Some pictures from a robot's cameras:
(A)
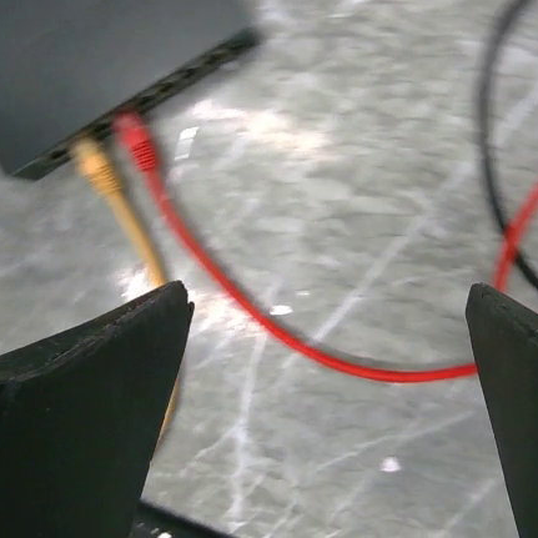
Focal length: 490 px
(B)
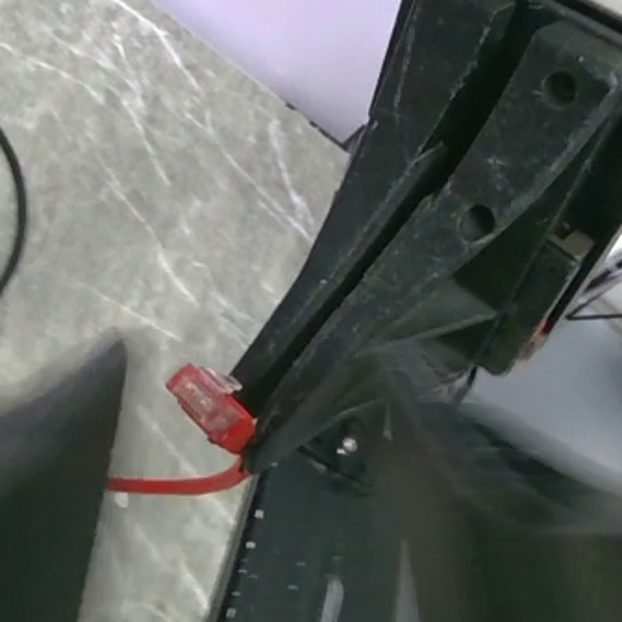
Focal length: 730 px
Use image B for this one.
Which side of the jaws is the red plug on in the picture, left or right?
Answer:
left
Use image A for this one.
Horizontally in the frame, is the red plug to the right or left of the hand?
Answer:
left
